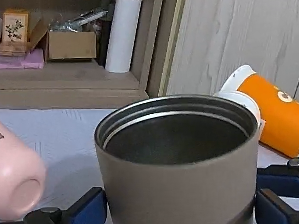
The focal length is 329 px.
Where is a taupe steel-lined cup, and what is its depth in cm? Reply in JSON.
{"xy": [176, 189], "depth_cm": 11.0}
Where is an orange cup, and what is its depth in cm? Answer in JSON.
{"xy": [275, 114], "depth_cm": 38.6}
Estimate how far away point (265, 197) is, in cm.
13.0
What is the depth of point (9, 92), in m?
0.595
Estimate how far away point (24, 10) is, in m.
0.735
